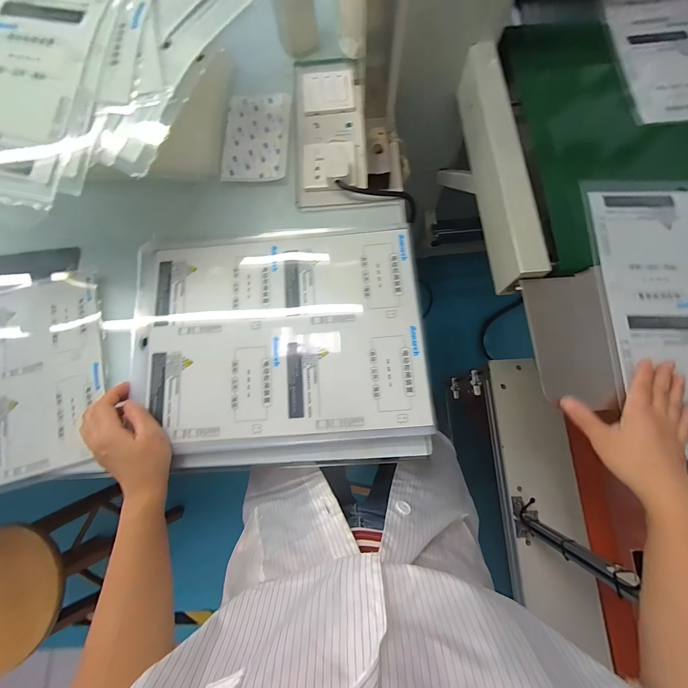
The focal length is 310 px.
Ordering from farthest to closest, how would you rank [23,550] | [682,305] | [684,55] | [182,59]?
[23,550] > [684,55] > [682,305] > [182,59]

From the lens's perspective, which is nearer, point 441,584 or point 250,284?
point 441,584

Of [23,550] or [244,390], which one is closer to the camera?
[244,390]

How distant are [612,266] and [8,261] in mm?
1027

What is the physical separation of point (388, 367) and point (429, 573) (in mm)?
213

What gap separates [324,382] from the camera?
39.5cm

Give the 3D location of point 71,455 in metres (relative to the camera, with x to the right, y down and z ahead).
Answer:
(-0.387, 0.158, 0.437)

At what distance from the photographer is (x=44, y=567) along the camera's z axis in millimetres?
832

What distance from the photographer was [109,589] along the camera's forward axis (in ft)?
1.07

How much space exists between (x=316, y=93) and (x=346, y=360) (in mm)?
482

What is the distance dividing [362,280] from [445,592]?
34.5 centimetres

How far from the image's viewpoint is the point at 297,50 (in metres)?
0.56

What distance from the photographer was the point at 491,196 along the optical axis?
1.545 feet

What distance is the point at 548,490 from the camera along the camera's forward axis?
629 mm

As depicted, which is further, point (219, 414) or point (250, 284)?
point (250, 284)

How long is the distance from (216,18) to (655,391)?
668mm

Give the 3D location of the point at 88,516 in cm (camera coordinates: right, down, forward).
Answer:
(-87.5, 59.0, 105.3)

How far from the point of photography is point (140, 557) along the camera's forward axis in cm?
35.1

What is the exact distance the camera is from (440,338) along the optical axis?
4.251 ft

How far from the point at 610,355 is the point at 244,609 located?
49.1 centimetres

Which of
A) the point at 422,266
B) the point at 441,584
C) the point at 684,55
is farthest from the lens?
the point at 422,266

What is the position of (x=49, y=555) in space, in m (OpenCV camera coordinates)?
(-0.792, 0.568, 0.827)

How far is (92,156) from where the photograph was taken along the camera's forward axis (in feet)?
1.09
